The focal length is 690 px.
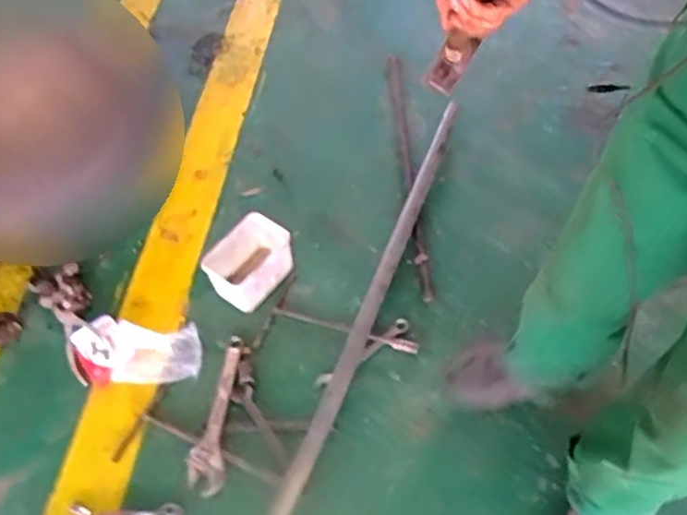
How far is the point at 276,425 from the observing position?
1.173 m

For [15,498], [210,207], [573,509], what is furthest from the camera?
[210,207]

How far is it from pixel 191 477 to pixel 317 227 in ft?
1.748

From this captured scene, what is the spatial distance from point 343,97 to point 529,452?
3.031 ft

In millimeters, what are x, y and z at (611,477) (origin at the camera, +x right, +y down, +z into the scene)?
(327, 268, 825)

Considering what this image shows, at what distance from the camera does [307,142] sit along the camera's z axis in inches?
61.17

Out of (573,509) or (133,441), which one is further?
(133,441)

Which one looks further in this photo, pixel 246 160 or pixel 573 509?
pixel 246 160

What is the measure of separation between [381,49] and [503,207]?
1.841 feet

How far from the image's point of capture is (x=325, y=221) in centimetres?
141.0

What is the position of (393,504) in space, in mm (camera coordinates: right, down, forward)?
(80, 391, 1089)

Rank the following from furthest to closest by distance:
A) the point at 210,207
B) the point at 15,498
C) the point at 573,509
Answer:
the point at 210,207, the point at 15,498, the point at 573,509

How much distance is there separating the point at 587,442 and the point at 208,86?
116.3 cm

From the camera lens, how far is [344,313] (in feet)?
4.493

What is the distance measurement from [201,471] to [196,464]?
15 mm

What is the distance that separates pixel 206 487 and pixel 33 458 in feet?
1.019

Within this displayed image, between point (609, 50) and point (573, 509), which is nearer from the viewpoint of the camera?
point (573, 509)

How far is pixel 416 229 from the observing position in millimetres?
1355

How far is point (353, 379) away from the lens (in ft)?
3.939

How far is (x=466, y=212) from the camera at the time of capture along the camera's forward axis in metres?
1.411

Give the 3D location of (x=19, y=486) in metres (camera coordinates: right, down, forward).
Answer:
(-0.528, 0.375, 1.156)

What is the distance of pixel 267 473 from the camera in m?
1.110

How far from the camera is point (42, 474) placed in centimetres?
118.1
